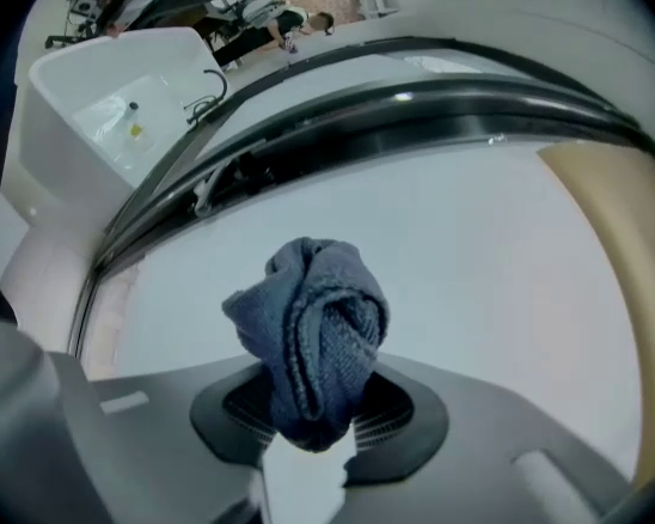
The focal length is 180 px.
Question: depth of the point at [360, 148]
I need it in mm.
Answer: 229 mm

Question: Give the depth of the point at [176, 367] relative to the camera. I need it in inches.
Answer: 6.7 in

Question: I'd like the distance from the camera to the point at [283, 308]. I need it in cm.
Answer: 7.8 cm

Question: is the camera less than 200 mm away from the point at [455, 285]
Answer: yes

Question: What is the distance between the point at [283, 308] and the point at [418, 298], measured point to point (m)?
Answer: 0.107 m

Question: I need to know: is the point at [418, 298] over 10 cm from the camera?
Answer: yes

